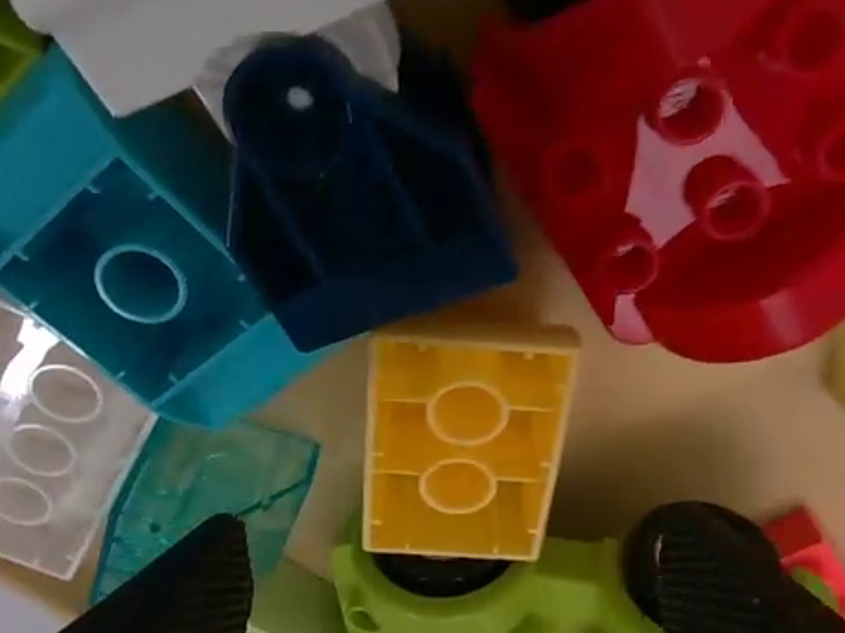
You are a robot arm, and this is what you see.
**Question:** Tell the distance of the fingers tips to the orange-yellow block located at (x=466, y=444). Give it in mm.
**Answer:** 28 mm

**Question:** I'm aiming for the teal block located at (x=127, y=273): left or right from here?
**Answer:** Left

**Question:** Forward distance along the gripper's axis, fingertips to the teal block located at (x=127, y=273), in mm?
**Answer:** 22 mm

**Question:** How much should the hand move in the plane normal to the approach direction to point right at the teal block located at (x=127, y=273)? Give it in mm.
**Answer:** Left: 47 mm, up: 30 mm

